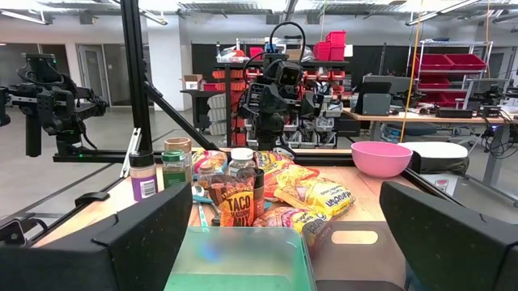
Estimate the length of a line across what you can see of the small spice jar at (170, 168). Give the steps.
Physical size ≈ 4.5 cm
Edge pixels: (162, 170), (185, 166)
Size in the image = √((185 − 162)² + (170 − 166)²) = 23 px
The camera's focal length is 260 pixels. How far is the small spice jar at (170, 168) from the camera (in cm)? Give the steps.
Depth = focal length × physical size ÷ size in the image = 260 × 4.5 ÷ 23 = 50.9 cm
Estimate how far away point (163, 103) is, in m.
0.733
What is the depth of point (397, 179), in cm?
66.1
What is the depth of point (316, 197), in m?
0.482
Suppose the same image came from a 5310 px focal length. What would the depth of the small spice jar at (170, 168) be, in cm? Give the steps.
Depth = focal length × physical size ÷ size in the image = 5310 × 4.5 ÷ 23 = 1038.9 cm
